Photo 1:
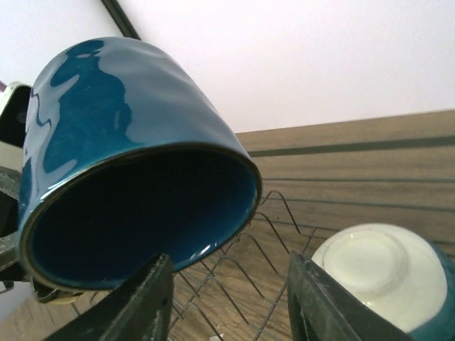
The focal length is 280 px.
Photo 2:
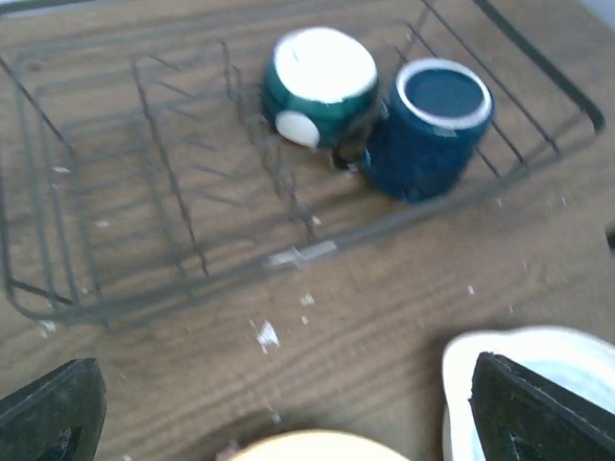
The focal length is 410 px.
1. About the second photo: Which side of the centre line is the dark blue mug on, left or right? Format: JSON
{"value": "right"}
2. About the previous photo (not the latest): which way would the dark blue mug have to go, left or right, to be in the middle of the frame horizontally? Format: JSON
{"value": "right"}
